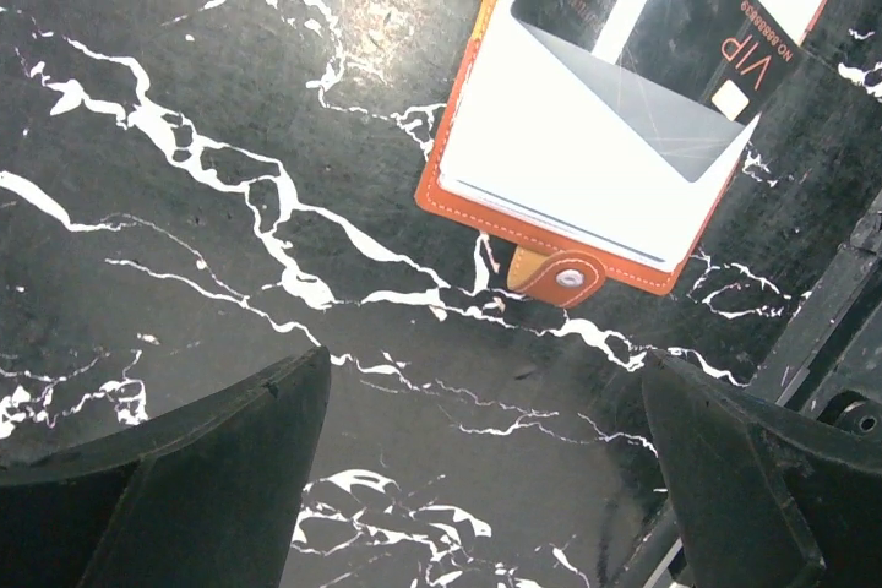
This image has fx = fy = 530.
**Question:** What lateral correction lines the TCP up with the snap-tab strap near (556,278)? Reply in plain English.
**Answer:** Approximately 0.9 inches to the right.

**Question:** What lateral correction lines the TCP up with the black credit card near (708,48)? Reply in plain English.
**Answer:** Approximately 2.8 inches to the right.

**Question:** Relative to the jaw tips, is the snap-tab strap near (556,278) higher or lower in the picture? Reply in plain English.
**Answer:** The snap-tab strap near (556,278) is higher in the picture.

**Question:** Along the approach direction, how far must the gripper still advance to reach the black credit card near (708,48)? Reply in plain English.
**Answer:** Around 3.4 inches forward.

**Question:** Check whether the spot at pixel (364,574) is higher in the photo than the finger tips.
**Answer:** No.

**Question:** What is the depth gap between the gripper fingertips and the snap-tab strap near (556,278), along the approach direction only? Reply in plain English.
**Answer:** About 1.4 inches.

